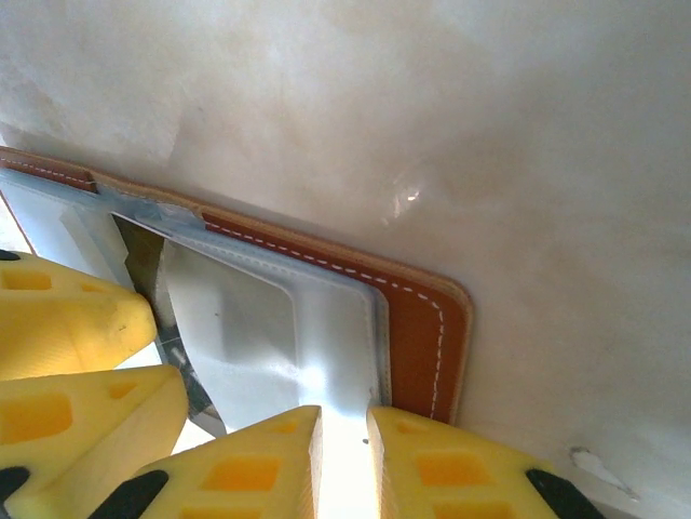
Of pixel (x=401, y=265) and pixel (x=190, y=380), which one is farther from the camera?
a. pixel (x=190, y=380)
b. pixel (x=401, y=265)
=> a
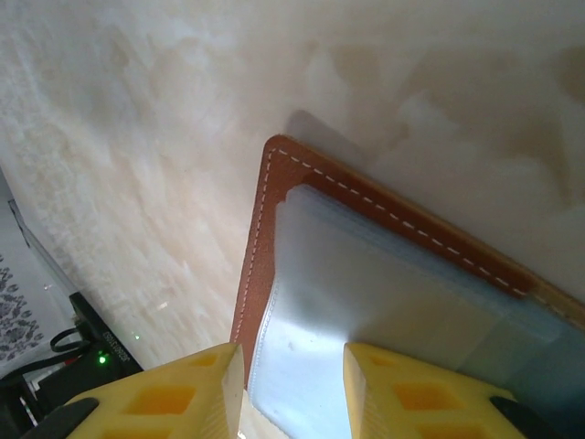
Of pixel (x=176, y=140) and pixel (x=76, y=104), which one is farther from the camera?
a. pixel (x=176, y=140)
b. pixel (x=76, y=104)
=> b
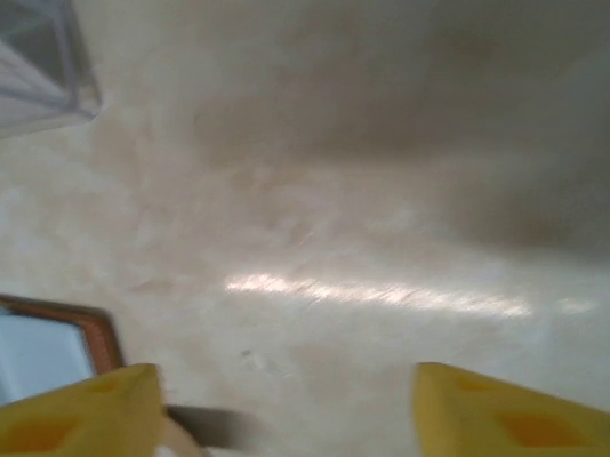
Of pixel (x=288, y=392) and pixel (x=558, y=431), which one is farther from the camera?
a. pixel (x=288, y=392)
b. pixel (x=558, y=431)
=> a
